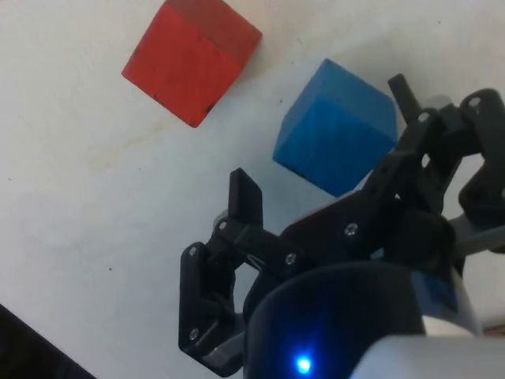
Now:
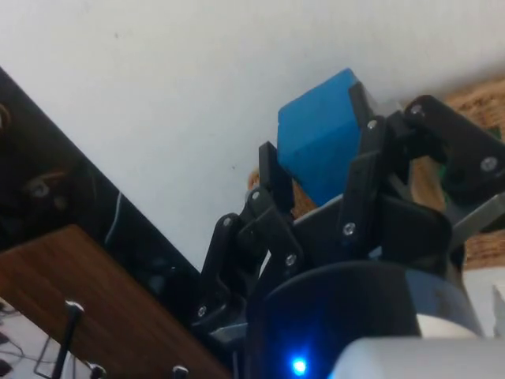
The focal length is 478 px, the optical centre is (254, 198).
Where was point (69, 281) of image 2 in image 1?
out of view
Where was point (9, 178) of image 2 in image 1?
out of view
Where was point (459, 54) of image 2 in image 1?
[486, 302]
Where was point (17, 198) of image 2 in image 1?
out of view
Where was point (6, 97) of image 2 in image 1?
out of view
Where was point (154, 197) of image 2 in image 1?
out of view
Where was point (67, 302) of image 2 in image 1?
out of view
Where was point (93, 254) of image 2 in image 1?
out of view
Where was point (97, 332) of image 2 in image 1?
out of view
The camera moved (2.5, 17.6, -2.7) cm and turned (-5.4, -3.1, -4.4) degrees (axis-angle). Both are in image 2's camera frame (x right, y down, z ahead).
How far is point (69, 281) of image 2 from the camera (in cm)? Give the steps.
Same point in image 1: out of view, so can't triangulate
Depth by eye ≈ 91.0 cm
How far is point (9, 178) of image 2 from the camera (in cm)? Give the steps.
Same point in image 1: out of view, so can't triangulate
Depth by eye ≈ 171.7 cm
